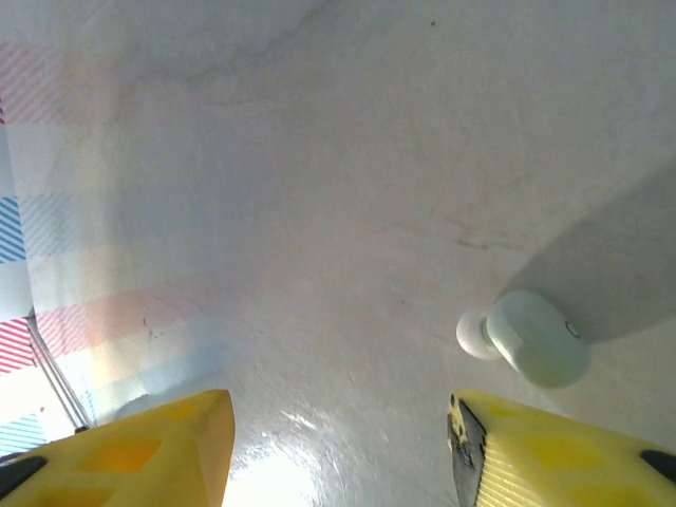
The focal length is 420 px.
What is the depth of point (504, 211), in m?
0.10
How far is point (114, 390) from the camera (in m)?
0.34
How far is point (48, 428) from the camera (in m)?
0.63
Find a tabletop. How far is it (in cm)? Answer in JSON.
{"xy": [318, 158], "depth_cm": 13.2}
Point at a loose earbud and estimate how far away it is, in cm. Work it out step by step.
Pixel: (525, 338)
Opposite edges: (512, 368), (545, 298)
Span in the image = √((545 - 512)² + (368 - 298)²) = 77 px
Real span ≈ 1.8 cm
Distance from the camera = focal length × real span / span in the image = 420 × 1.8 / 77 = 9.8 cm
